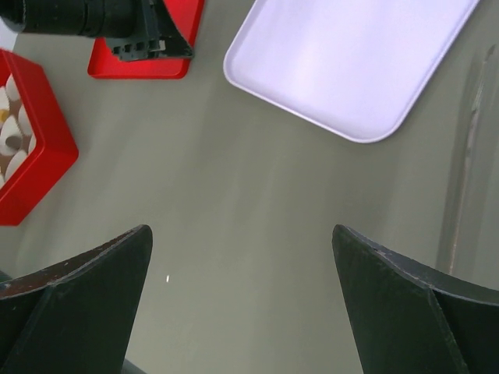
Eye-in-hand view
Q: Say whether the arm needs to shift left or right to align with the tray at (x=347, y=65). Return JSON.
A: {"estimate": "right"}
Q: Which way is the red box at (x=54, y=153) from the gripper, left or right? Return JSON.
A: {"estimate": "left"}
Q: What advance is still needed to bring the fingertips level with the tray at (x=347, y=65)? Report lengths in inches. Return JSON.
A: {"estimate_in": 8.8}
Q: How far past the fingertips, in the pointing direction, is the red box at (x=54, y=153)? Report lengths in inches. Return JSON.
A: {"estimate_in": 10.0}
